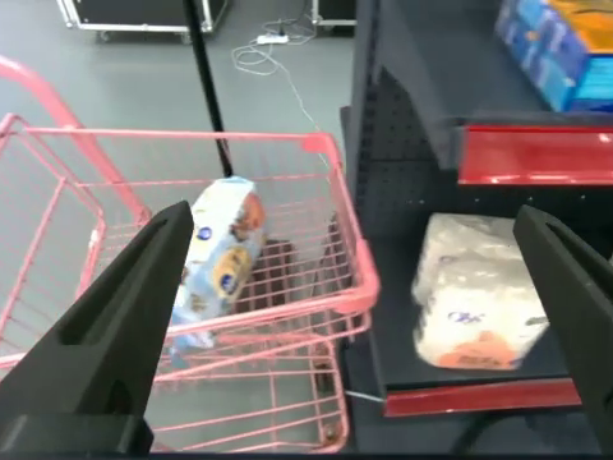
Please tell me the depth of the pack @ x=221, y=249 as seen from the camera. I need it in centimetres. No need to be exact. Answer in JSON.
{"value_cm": 55}
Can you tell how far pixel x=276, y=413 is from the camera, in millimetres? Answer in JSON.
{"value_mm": 988}
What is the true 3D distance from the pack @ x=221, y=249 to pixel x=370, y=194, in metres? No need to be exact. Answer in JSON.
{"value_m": 0.29}
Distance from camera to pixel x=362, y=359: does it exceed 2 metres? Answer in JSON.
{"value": false}
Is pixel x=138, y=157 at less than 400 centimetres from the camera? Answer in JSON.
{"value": true}
